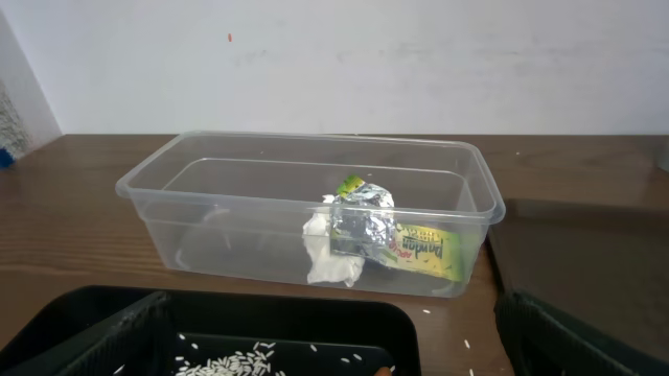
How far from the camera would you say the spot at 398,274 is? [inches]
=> 11.6 inches.
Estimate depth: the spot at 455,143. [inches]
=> 13.7 inches, roughly.
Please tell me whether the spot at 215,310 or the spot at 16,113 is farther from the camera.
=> The spot at 16,113, it's more distant.
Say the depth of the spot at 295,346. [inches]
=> 10.4 inches from the camera.
